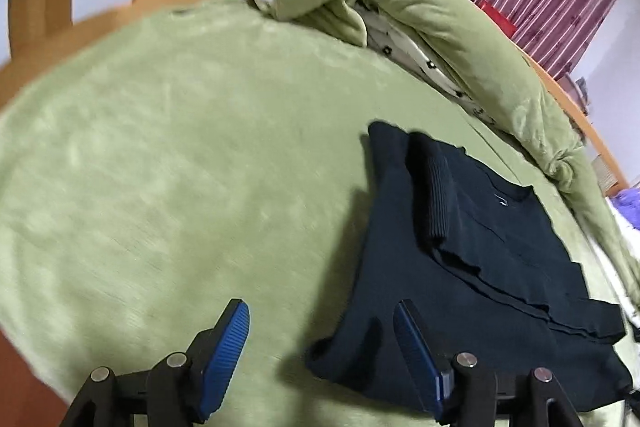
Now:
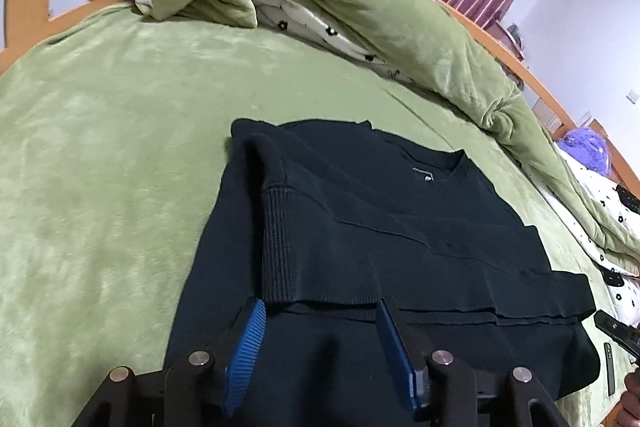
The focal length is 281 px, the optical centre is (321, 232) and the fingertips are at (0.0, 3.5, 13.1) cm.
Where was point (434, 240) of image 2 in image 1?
[510, 248]
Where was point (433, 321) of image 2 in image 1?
[506, 302]
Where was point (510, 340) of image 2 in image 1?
[556, 339]
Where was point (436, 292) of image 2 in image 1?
[513, 283]
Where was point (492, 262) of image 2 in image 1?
[548, 276]
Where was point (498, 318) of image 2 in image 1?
[549, 320]
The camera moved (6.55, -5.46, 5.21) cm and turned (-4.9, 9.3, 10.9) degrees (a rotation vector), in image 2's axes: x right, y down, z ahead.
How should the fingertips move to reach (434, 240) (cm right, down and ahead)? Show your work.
Match in image 1: (510, 248)
Lens distortion: too large to triangulate
Estimated depth ≈ 26.1 cm
Right of the camera ≈ 11.1 cm
Down from the camera ≈ 0.8 cm
Offset = (right, down, depth) − fingertips = (11.1, 0.8, 26.1) − (0.0, 3.5, 13.1) = (11.1, -2.7, 13.0) cm
Is that point where the fingertips would close? no
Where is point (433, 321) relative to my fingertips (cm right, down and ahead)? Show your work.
Match in image 1: (506, 302)
Lens distortion: large, but it mostly cancels out here
Corrected for the turn = (506, 302) rotated by (4.9, -9.3, -10.9) degrees = (451, 244)
Disparity in y = 244 − 321 = -77 px
Pixels from centre = 244 − 232 = 12 px
Depth = (focal length × move down − pixels from centre × move ahead) ÷ disparity = (281 × (-5.46) − 12 × 5.21) ÷ (-77) = (-1534.26 − 62.52) ÷ (-77) = -1596.78 ÷ (-77) = 20.7 cm
Right of the camera ≈ 9.0 cm
Down from the camera ≈ 7.2 cm
Offset = (right, down, depth) − fingertips = (9.0, 7.2, 20.7) − (0.0, 3.5, 13.1) = (9.0, 3.7, 7.6) cm
Is that point where the fingertips would close? no
